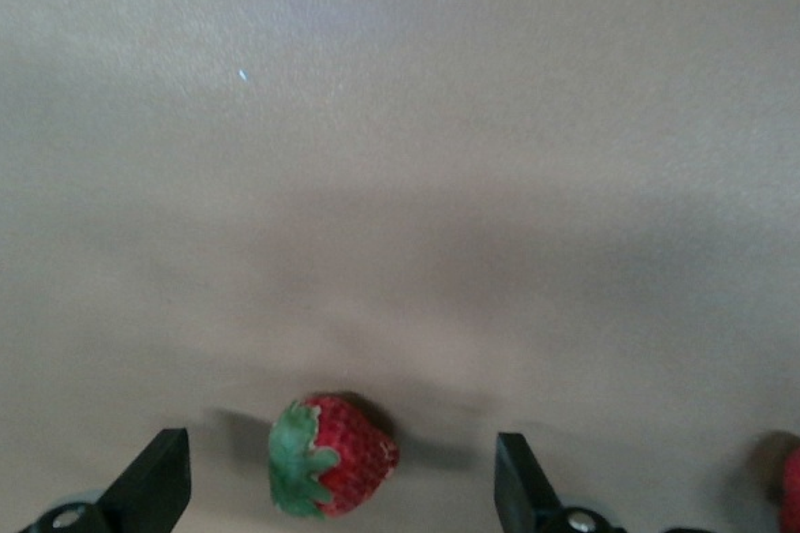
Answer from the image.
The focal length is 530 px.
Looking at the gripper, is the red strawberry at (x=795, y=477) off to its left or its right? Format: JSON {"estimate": "right"}
